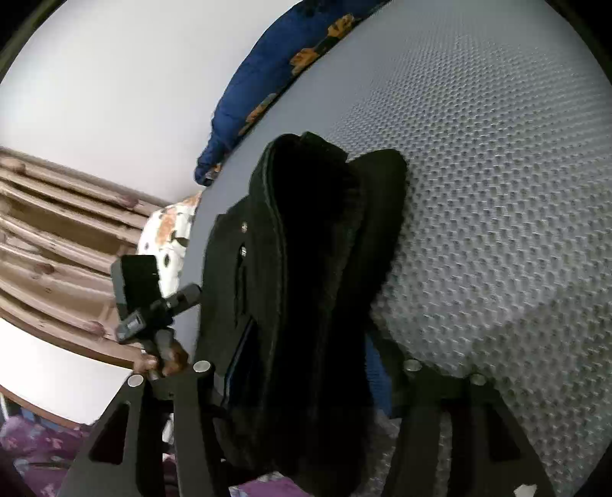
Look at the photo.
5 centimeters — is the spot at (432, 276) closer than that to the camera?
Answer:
no
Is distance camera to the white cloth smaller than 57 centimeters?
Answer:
no
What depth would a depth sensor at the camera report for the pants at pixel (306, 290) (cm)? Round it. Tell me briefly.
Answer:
Maybe 10 centimeters.
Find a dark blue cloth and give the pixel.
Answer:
(267, 72)
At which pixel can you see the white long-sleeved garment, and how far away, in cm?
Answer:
The camera can't see the white long-sleeved garment from here.
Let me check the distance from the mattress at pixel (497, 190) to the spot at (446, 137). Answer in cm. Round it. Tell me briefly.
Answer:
Somewhere around 5 centimeters.
